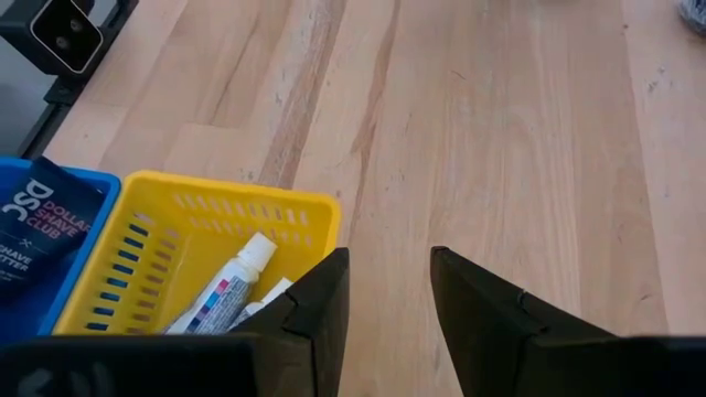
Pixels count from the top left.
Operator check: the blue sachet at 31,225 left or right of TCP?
left
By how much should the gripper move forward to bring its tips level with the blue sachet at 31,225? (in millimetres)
approx. 70 millimetres
